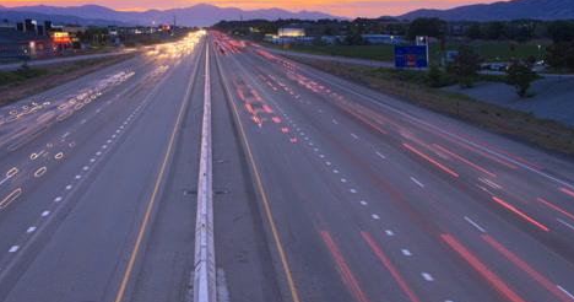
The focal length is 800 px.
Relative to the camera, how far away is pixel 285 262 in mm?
19614

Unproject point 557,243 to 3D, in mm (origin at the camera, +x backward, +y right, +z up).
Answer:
(-22199, 7133, -2433)

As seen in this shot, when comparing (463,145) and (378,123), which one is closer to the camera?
(463,145)

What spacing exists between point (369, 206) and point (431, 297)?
350 inches

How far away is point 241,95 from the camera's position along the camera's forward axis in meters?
69.0

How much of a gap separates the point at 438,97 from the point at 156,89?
26.1 meters

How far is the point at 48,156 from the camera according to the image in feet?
118

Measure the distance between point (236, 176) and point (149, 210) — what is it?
6.73 m

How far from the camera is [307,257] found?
20075mm

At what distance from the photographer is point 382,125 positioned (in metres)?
49.2

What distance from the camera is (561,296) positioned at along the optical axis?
58.3 ft

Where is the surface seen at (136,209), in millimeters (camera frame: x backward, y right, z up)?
(-25225, -4799, -1862)

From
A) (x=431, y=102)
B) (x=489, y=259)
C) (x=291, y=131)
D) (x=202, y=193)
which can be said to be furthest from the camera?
(x=431, y=102)

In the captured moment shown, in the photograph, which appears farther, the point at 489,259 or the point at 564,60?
the point at 564,60

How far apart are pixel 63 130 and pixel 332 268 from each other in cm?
3037

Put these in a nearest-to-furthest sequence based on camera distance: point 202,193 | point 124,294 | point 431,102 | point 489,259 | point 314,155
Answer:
1. point 124,294
2. point 489,259
3. point 202,193
4. point 314,155
5. point 431,102

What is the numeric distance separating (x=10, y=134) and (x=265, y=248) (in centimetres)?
2840

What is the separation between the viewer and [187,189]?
28.5 meters

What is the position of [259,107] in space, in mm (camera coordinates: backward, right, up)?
(-58657, -2064, 3212)

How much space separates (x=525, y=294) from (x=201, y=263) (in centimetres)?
695

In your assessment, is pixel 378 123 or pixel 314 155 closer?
pixel 314 155

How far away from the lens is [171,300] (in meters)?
16.7

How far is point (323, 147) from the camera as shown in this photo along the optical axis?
39.2m
